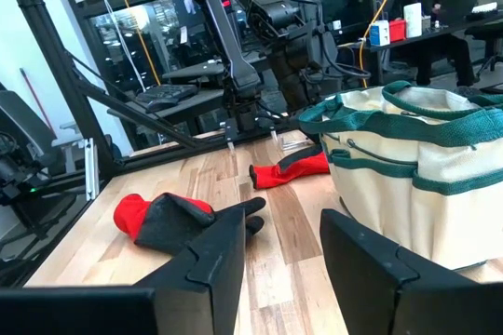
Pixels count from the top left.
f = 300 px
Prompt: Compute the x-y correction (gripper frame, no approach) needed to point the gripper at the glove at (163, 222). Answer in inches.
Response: The gripper should go 5.7 inches left and 6.5 inches down.

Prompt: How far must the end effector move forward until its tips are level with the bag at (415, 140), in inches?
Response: Roughly 4.5 inches ahead of the tips.

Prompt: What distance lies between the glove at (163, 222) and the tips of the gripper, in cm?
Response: That's about 35.2 centimeters.

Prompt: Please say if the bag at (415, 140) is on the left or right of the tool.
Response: My answer: right.

